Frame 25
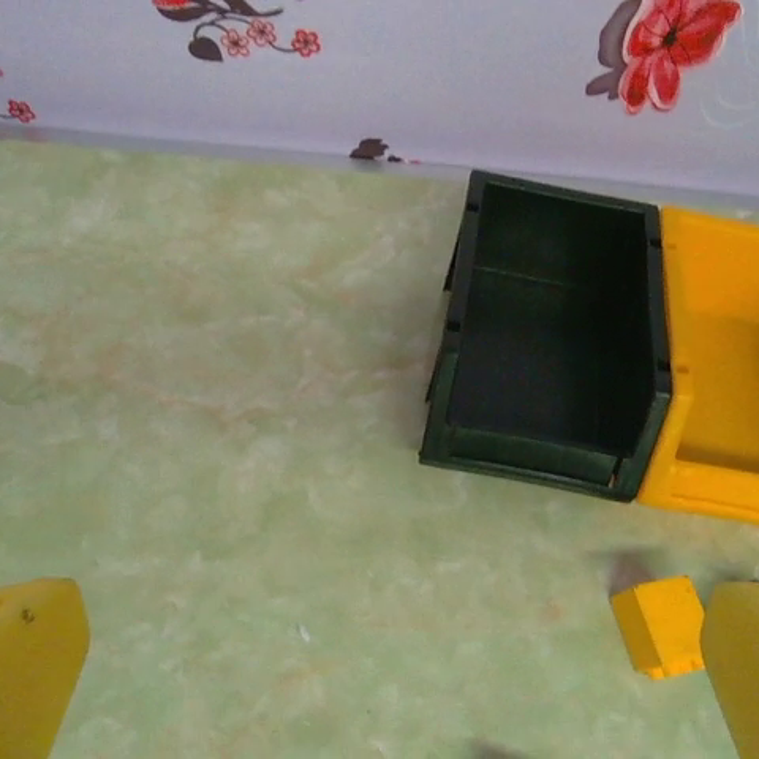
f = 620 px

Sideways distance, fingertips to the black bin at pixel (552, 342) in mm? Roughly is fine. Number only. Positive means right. 106
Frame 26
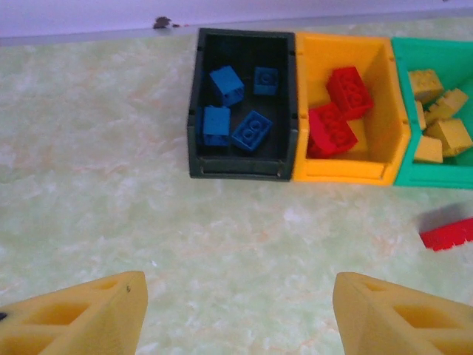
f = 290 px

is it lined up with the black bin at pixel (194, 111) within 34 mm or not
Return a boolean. false
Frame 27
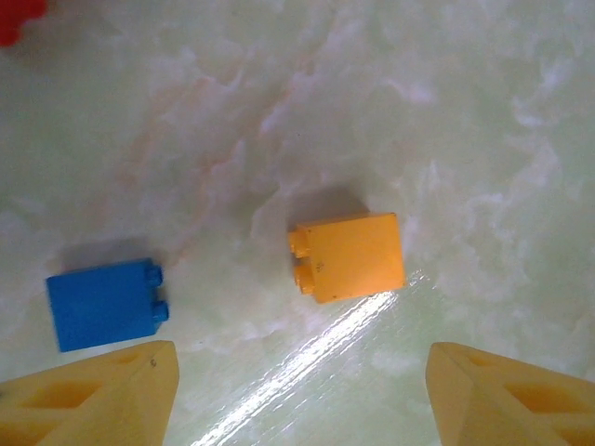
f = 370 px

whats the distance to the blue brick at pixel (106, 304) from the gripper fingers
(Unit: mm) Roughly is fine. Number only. 98
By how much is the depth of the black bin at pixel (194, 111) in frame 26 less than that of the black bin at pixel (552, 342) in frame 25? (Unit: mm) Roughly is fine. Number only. 103
